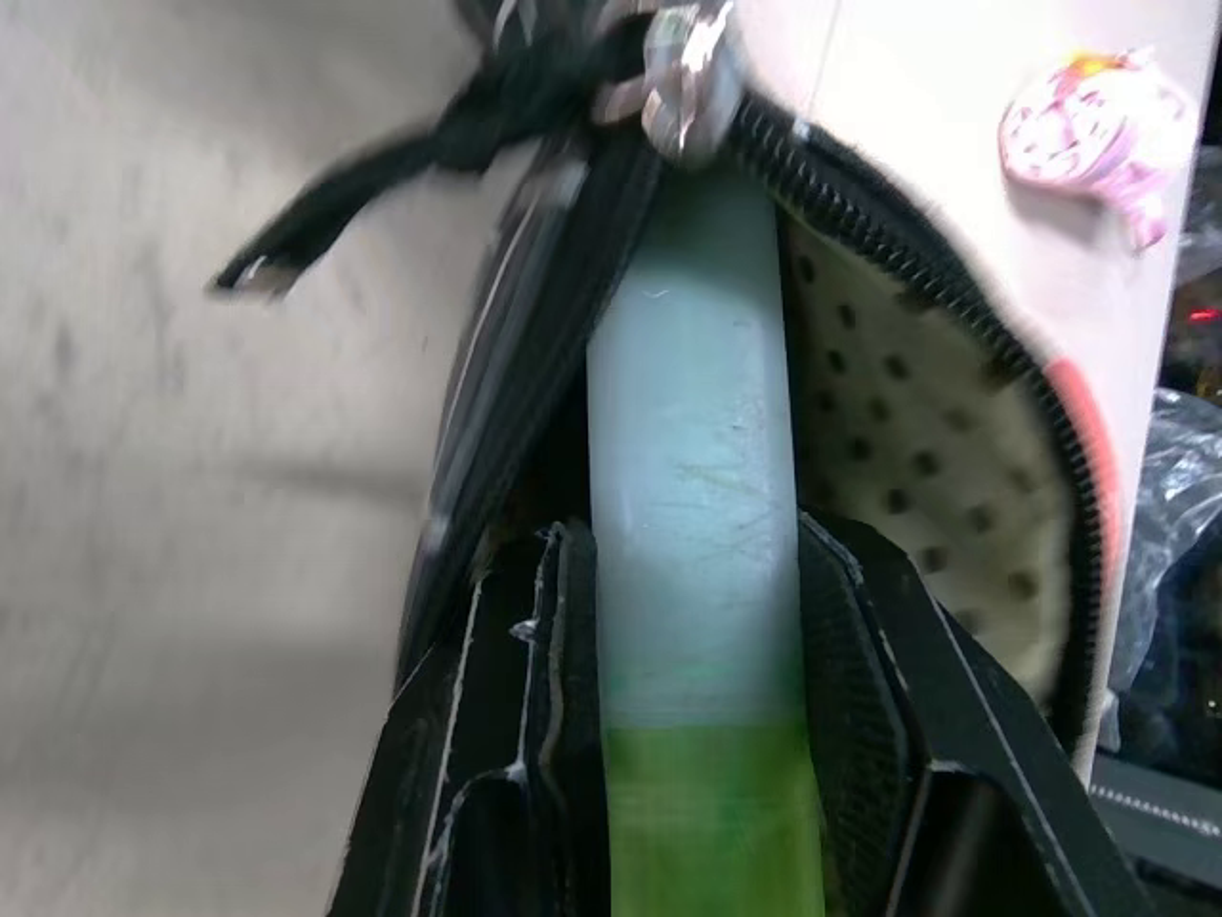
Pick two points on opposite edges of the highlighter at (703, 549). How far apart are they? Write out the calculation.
True size: about 2.3 cm
Opposite edges: (597, 555), (797, 544)
Apparent size = sqrt((797 - 597)^2 + (555 - 544)^2) = 200 px
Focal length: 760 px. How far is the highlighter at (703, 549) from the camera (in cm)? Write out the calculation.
Distance from the camera = focal length * true size / apparent size = 760 * 2.3 / 200 = 8.7 cm
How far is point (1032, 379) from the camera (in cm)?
7.9
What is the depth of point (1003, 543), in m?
0.09
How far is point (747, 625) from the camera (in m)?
0.08
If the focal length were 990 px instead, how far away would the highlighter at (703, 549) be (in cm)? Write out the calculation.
Distance from the camera = focal length * true size / apparent size = 990 * 2.3 / 200 = 11.4 cm
